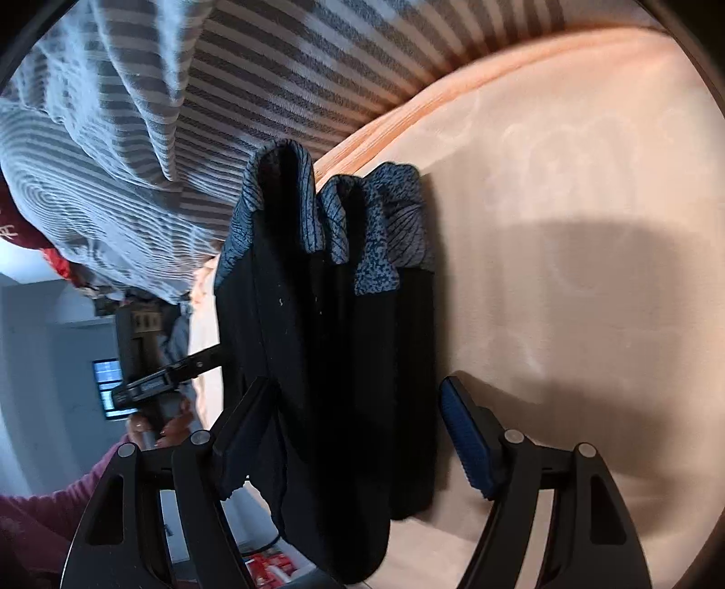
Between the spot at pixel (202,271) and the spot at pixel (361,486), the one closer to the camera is the spot at pixel (361,486).
